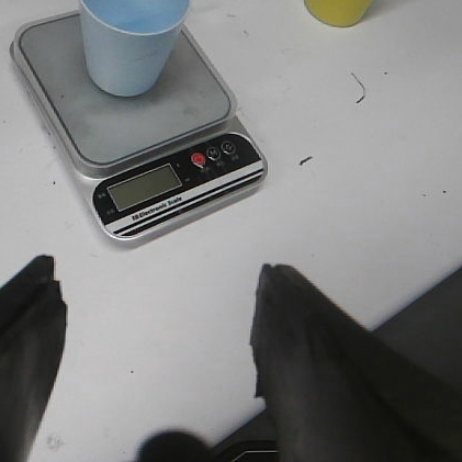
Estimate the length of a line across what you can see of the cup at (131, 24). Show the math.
Real span ≈ 6.8 cm
Endpoints: (81, 24), (182, 24)
Span in the image = 182 - 81 = 101 px
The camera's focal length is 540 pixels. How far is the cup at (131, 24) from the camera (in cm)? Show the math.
Distance from the camera = focal length · real span / span in the image = 540 · 6.8 / 101 = 36.4 cm
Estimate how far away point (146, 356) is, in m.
0.362
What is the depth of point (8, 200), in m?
0.400
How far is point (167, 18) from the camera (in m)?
0.392
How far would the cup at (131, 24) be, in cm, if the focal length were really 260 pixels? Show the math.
Distance from the camera = focal length · real span / span in the image = 260 · 6.8 / 101 = 17.5 cm
